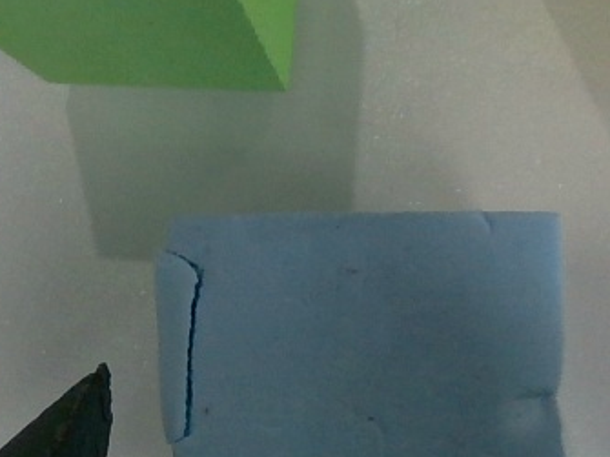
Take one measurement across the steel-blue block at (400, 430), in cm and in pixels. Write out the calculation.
True span ≈ 5.6 cm
Opposite edges: (166, 435), (561, 428)
Span in pixels = √((561 - 166)² + (435 - 428)²) = 395 px
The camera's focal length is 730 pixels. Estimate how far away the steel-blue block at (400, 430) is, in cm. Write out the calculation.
Depth = focal length × true span / span in pixels = 730 × 5.6 / 395 = 10.3 cm
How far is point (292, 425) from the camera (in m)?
0.105
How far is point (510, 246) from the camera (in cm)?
10.6
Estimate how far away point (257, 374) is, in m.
0.106
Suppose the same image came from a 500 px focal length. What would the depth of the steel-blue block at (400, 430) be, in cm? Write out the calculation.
Depth = focal length × true span / span in pixels = 500 × 5.6 / 395 = 7.1 cm
